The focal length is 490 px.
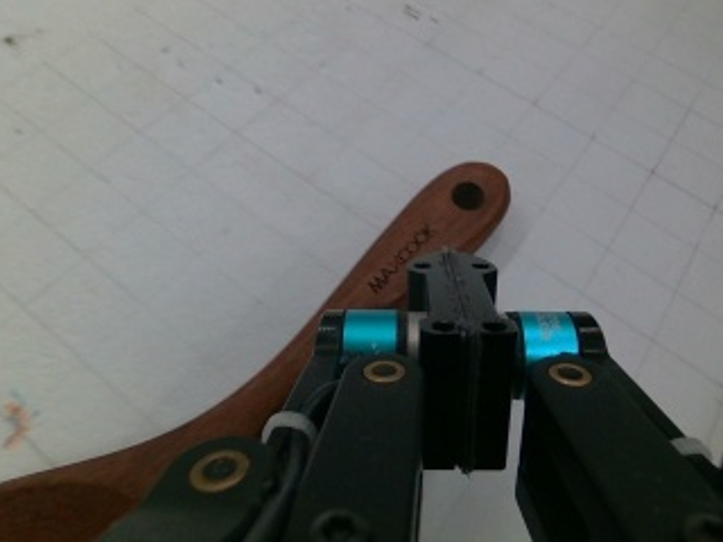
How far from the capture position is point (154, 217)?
149 millimetres

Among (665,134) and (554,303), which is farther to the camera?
(665,134)

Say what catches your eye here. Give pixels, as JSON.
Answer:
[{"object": "brown wooden utensil handle", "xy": [419, 242]}]

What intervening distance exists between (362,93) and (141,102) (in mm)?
75

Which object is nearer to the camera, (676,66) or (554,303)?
(554,303)

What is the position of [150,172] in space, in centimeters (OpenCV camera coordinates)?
(-6.5, -3.1, 15.6)

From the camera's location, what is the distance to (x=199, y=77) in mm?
175

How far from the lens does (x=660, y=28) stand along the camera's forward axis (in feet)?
0.65

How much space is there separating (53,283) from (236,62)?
0.317ft

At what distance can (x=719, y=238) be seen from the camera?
0.15 metres

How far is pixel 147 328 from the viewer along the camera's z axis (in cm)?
13.4

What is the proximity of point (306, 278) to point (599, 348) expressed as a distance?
0.277ft

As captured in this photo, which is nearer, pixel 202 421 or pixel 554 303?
pixel 202 421

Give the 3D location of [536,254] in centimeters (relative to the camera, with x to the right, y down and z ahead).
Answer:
(5.4, -0.5, 14.7)

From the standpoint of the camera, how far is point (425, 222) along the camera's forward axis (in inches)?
5.24

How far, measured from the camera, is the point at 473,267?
0.308ft

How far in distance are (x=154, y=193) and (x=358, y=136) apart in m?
0.07

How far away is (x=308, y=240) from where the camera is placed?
0.15m
